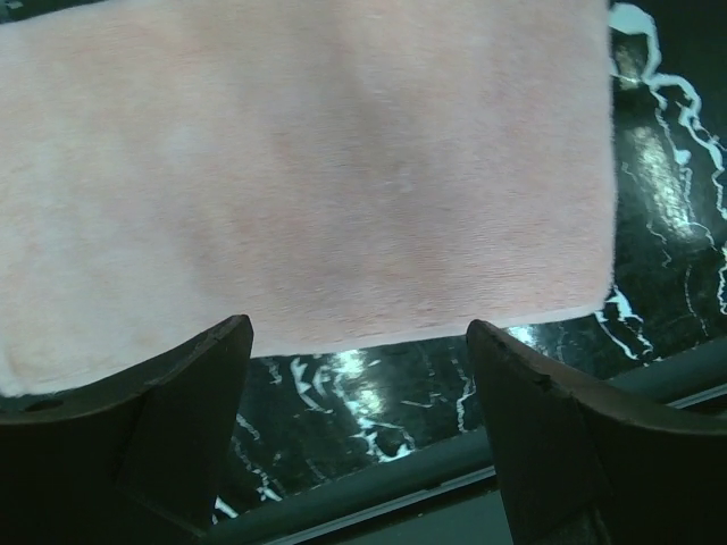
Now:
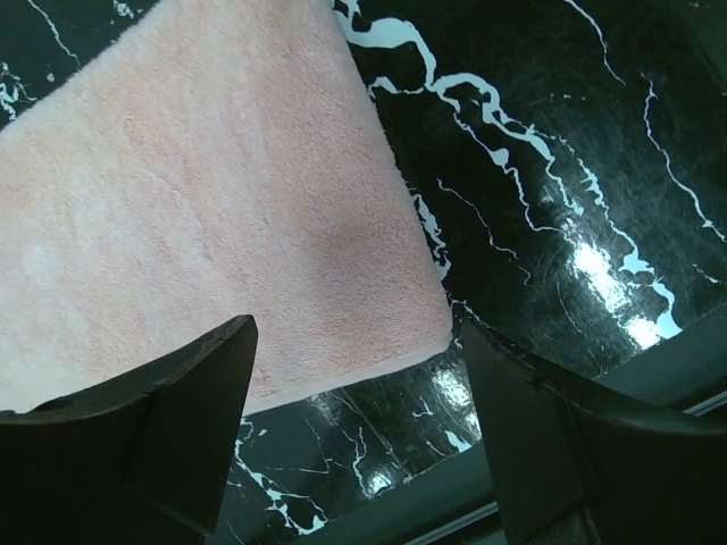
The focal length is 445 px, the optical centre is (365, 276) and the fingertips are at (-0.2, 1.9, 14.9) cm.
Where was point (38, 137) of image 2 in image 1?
[249, 4]
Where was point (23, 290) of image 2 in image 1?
[151, 170]
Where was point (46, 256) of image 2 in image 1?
[193, 138]
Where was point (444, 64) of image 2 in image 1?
[667, 64]
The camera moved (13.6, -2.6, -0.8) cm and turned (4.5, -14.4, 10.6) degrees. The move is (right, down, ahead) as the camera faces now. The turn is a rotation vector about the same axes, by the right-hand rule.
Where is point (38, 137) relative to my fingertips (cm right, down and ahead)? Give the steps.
Same point in image 1: (249, 4)
Lens distortion: small
With the camera's turn undone = (249, 4) rotated by (-4.5, 14.4, -10.6) degrees = (325, 74)
Shift in x = 325 - 38 = 287 px
Pixels from centre = 325 - 365 = -40 px
Depth = (focal length * move right - pixels from centre * move ahead) / shift = (445 * 13.6 - (-40) * (-0.8)) / 287 = (6052 - 32) / 287 = 6020 / 287 = 21.0 cm
Right of the camera ~ -15.7 cm
Down from the camera ~ -6.7 cm
From the fingertips = (right, down, depth) - fingertips = (-15.7, -6.7, 21.0) - (-0.2, 1.9, 14.9) = (-15.5, -8.6, 6.1) cm
Is that point where the fingertips would close? no
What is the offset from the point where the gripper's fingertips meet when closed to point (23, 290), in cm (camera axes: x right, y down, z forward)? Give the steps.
Same point in image 1: (151, 170)
Lens distortion: small
With the camera's turn undone = (151, 170) rotated by (-4.5, 14.4, -10.6) degrees = (267, 241)
Shift in x = 267 - 23 = 244 px
Pixels from centre = 267 - 365 = -98 px
Depth = (focal length * move right - pixels from centre * move ahead) / shift = (445 * 13.6 - (-98) * (-0.8)) / 244 = (6052 - 78.4) / 244 = 5973.6 / 244 = 24.5 cm
Right of the camera ~ -19.1 cm
Down from the camera ~ 0.7 cm
From the fingertips = (right, down, depth) - fingertips = (-19.1, 0.7, 24.5) - (-0.2, 1.9, 14.9) = (-18.9, -1.2, 9.6) cm
Is that point where the fingertips would close? no
